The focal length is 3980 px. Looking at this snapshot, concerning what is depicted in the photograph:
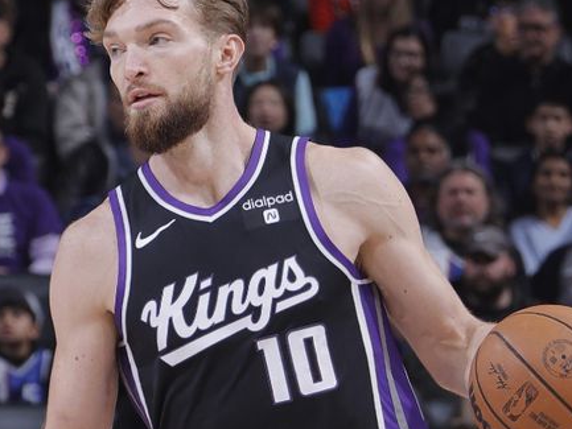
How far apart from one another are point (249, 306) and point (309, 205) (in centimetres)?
31

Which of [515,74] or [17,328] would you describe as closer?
[17,328]

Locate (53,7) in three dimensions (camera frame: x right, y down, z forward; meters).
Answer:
(-1.28, -1.14, 21.85)

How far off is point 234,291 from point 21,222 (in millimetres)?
10970

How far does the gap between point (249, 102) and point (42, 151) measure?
1.40 meters

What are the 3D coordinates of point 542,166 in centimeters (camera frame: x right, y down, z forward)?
(128, -24, 1992)

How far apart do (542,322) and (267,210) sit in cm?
68

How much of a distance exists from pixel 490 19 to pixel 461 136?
227 centimetres

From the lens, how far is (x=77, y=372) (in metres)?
8.34

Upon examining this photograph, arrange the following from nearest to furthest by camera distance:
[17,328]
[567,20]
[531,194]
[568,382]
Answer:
[568,382] < [17,328] < [531,194] < [567,20]

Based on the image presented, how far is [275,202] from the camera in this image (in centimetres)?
834

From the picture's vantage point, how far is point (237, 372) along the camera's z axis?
26.7 ft

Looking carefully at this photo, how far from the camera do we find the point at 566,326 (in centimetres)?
799

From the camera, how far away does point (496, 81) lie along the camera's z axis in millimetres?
21587

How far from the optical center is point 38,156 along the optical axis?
809 inches

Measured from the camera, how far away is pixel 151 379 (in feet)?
27.2

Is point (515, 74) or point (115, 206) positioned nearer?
point (115, 206)

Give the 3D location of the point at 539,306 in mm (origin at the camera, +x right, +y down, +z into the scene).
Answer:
(526, 192, 8259)

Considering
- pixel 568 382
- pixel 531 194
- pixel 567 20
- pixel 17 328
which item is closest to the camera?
pixel 568 382

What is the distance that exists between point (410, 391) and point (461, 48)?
14.2 metres

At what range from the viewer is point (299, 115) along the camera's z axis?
20.5m

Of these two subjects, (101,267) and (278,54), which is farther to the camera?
(278,54)

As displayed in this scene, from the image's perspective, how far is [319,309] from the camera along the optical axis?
820 cm
